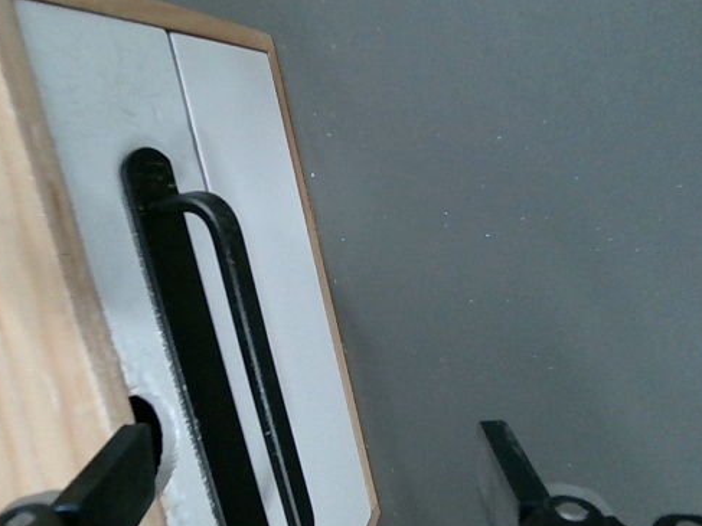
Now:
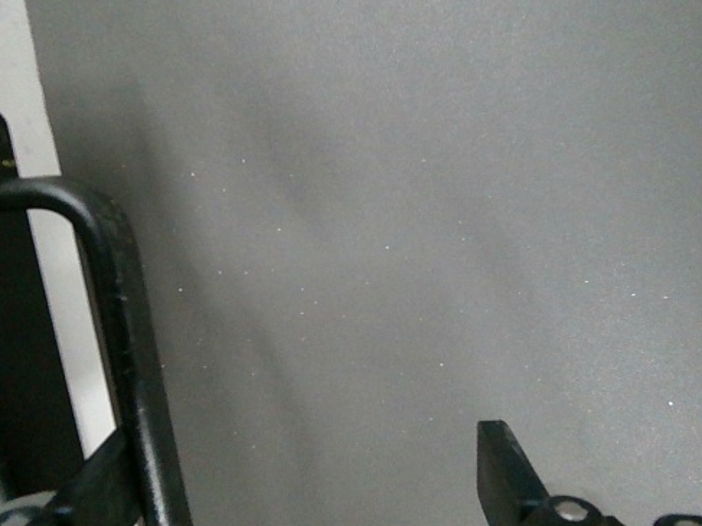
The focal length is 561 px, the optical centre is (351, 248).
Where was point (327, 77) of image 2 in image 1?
[623, 43]
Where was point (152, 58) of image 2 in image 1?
[463, 45]
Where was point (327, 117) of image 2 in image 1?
[623, 78]
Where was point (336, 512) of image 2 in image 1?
[627, 431]
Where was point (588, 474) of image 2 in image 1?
out of view
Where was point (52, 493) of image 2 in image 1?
moved
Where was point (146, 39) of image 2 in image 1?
[458, 30]
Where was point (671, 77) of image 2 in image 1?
out of view
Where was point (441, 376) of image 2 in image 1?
out of view
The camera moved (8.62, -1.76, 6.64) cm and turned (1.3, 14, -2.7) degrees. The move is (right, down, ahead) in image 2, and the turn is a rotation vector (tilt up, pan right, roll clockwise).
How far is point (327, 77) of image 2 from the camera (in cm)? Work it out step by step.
In image 1: (623, 43)
Lens distortion: small
Without the rotation = (623, 43) rotated by (-1.3, -14, 2.7) degrees = (476, 82)
Shift in x = 476 - 327 = 149 px
Pixels from centre = 476 - 351 = 125 px
Depth = (focal length * move right - pixels from centre * move ahead) / shift = (561 * 8.62 - 125 * 6.64) / 149 = (4835.82 - 830) / 149 = 4005.82 / 149 = 26.9 cm
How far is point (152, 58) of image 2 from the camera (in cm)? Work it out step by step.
In image 1: (463, 45)
Lens distortion: small
Without the rotation = (463, 45) rotated by (-1.3, -14, 2.7) degrees = (333, 65)
Shift in x = 333 - 152 = 181 px
Pixels from centre = 333 - 351 = -18 px
Depth = (focal length * move right - pixels from centre * move ahead) / shift = (561 * 8.62 - (-18) * 6.64) / 181 = (4835.82 - (-119.52)) / 181 = 4955.34 / 181 = 27.4 cm
